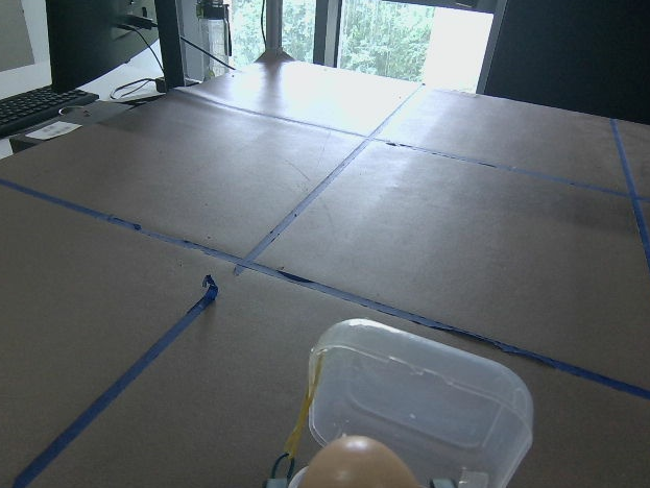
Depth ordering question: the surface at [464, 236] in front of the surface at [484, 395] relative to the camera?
no
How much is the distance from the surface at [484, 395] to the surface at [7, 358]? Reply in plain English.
That's roughly 14 inches.
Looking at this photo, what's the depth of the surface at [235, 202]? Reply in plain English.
Around 23 inches.
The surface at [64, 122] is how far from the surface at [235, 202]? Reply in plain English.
Looks like 18 inches.
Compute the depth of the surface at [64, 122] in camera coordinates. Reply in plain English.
That's 34 inches.
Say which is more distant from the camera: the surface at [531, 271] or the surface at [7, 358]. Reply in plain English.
The surface at [531, 271] is deeper.
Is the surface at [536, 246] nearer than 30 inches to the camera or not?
yes
